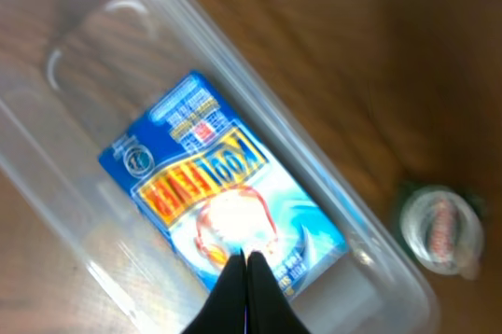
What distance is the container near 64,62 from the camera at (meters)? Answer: Approximately 0.25 m
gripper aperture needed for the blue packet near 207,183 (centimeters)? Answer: Approximately 10 cm
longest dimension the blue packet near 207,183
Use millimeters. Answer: Approximately 176 mm
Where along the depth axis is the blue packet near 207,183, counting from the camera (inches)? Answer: Approximately 9 in
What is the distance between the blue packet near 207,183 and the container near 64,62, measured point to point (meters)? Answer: Approximately 0.16 m
